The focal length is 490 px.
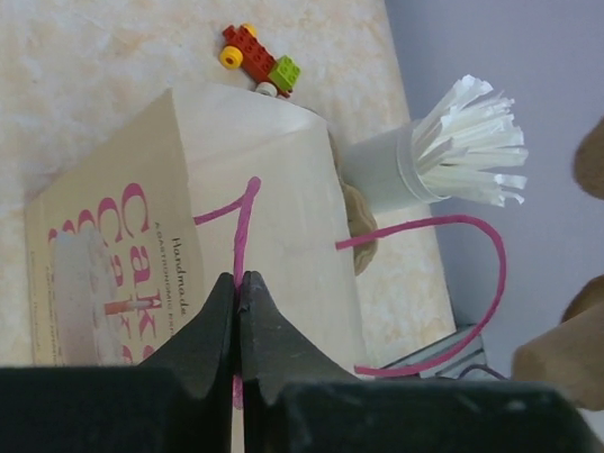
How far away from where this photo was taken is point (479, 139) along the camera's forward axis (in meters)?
0.597

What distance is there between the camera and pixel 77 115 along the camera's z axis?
465 mm

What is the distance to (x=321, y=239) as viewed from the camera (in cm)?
28.6

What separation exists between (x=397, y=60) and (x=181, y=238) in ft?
2.589

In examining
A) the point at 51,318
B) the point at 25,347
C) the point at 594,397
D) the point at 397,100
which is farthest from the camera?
the point at 397,100

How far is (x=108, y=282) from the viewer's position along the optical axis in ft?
0.920

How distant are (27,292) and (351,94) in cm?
57.3

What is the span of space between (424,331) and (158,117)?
0.691 meters

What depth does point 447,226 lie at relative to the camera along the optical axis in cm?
94.6

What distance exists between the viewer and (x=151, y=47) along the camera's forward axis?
54.1 cm

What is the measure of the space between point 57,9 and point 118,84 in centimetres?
9.5

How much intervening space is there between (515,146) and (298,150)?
1.415 ft

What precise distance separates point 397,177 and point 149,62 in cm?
32.5

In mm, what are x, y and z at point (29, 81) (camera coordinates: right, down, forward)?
(-263, -141, 436)

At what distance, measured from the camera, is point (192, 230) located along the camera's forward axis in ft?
0.704

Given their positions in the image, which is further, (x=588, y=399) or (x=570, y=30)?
(x=570, y=30)

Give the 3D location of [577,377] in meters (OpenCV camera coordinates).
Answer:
(0.081, 0.045, 0.155)

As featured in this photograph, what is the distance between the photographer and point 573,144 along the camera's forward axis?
0.791 m

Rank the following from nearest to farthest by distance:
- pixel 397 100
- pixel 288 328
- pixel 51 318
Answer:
1. pixel 288 328
2. pixel 51 318
3. pixel 397 100

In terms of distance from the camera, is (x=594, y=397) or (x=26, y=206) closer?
(x=594, y=397)

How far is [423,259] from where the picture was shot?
2.813 ft

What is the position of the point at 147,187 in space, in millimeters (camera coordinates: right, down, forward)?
(-78, -20, 237)

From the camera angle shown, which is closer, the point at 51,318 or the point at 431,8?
the point at 51,318
